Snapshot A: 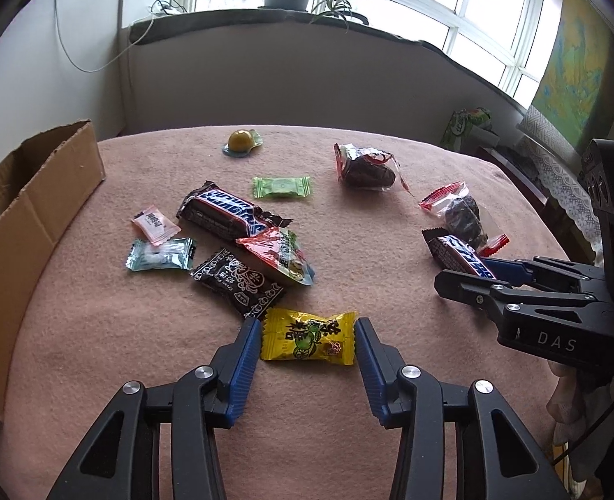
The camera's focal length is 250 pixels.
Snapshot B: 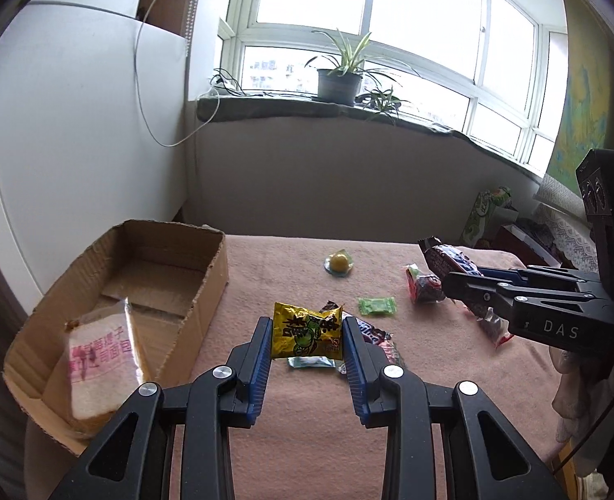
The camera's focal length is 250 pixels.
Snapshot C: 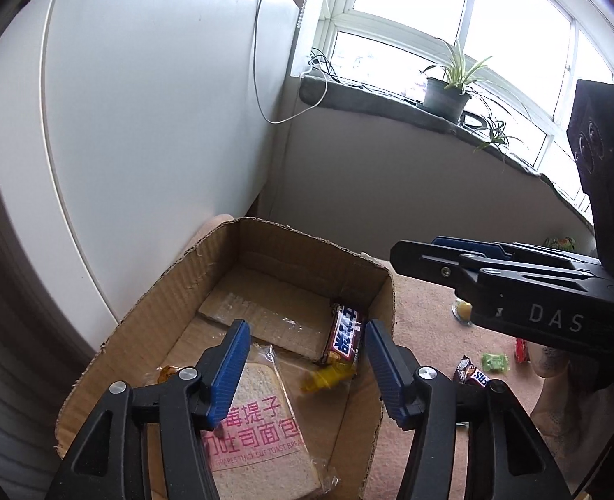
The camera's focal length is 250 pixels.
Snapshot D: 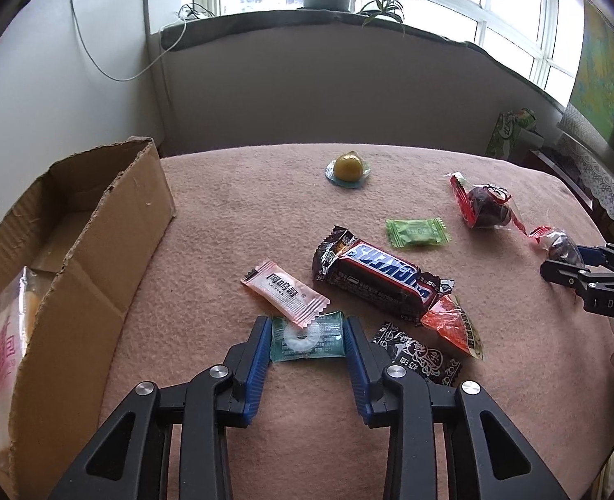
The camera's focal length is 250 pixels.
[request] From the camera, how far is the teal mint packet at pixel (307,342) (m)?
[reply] 0.115 m
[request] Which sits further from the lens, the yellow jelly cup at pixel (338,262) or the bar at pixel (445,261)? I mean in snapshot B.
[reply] the yellow jelly cup
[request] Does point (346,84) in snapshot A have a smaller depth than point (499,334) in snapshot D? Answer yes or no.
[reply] no
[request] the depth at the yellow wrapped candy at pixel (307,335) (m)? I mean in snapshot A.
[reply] 0.116 m
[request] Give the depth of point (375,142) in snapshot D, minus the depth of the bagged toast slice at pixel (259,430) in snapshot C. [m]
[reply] 0.584 m
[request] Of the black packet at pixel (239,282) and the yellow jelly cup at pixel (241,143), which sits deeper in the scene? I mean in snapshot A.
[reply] the yellow jelly cup
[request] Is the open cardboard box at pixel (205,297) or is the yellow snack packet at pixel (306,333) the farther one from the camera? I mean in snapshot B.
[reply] the open cardboard box
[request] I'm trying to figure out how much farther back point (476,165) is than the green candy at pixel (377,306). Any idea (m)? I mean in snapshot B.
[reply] 0.503 m
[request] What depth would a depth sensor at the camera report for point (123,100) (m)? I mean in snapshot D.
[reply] 0.354 m
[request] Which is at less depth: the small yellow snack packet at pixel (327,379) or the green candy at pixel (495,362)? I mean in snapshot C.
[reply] the small yellow snack packet
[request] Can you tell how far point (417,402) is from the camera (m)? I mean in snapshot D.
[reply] 0.059 m
